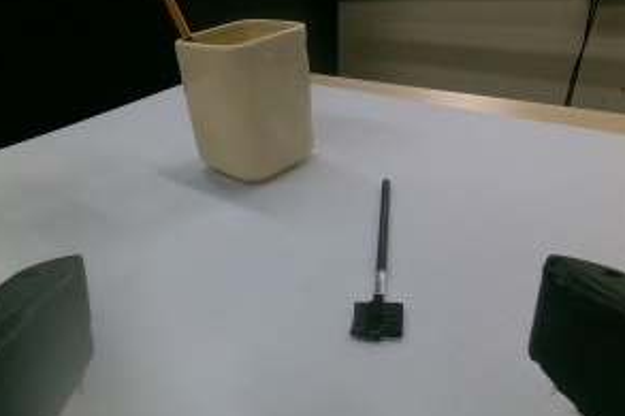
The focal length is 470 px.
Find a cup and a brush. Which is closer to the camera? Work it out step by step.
Cup: pixel (242, 58), depth ≈ 32.0 cm
Brush: pixel (376, 314), depth ≈ 23.5 cm
Depths: 23.5 < 32.0
Closer: brush
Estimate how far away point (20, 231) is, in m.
0.371
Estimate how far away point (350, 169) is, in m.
0.380
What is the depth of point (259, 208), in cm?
34.8
